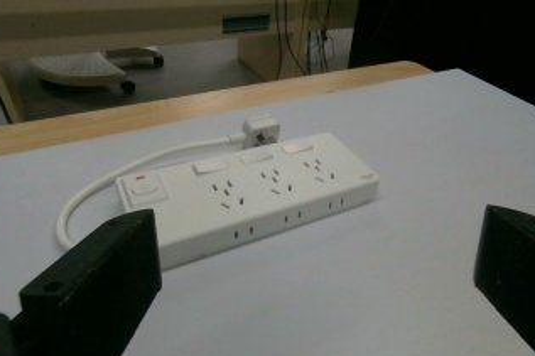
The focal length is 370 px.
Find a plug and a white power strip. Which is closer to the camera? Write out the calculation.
Plug: at (262, 129), depth ≈ 36.3 cm
White power strip: at (230, 198), depth ≈ 29.1 cm
Depths: 29.1 < 36.3
Closer: white power strip
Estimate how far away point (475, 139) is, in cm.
45.3
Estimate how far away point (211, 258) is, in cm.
27.6
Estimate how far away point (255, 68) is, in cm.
206.7
